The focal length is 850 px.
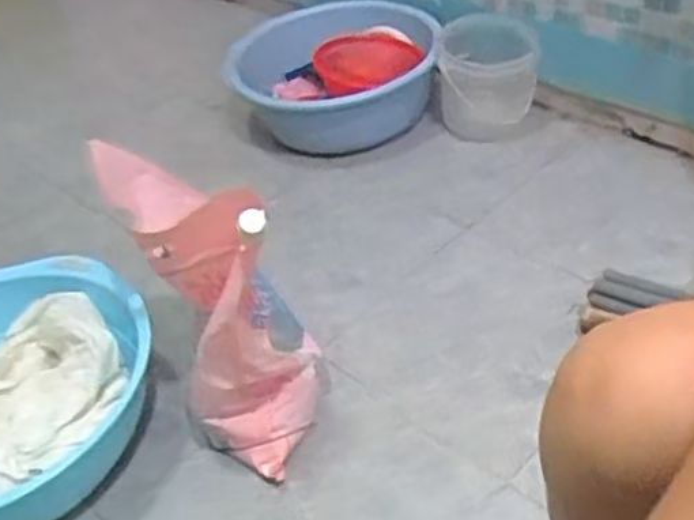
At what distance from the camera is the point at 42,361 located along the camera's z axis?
104.0 cm

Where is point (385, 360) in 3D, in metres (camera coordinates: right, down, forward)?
(0.048, 0.123, 1.034)

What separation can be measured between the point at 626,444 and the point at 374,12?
52.20 inches

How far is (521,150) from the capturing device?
133.8 cm

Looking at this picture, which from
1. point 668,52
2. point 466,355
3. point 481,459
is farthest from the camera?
point 668,52

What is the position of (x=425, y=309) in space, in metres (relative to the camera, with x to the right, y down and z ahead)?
(0.102, 0.065, 1.092)

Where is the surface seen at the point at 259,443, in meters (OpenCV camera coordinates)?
(-0.093, 0.198, 0.923)

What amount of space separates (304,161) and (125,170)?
564 mm

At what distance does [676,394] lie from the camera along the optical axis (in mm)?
346

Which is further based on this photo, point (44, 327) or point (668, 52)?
point (668, 52)

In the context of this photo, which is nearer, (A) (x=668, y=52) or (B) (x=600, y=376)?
(B) (x=600, y=376)

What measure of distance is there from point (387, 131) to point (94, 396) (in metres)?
0.657

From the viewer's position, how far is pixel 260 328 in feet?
3.197

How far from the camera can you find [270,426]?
0.922m

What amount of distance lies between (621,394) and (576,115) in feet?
3.422

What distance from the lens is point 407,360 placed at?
40.51 inches

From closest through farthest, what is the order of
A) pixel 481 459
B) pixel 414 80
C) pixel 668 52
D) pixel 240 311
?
pixel 240 311 < pixel 481 459 < pixel 668 52 < pixel 414 80

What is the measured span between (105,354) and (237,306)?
24.6 cm

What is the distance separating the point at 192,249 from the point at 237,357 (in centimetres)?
11.2

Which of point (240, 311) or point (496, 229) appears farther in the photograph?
point (496, 229)

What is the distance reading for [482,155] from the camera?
53.30 inches

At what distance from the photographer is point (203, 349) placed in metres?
0.824

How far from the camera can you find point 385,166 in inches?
54.21
